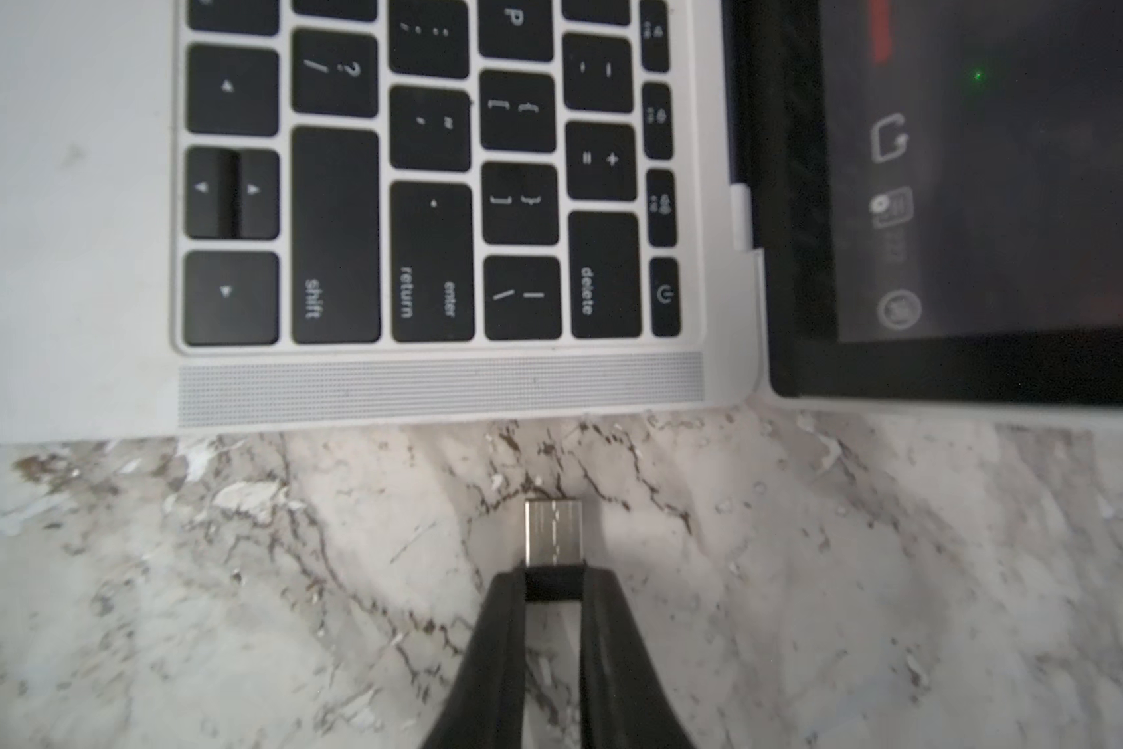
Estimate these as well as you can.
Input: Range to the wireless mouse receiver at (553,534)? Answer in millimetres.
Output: Estimated at 99 millimetres.
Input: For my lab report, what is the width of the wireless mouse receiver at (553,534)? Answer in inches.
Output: Something like 0.5 inches.
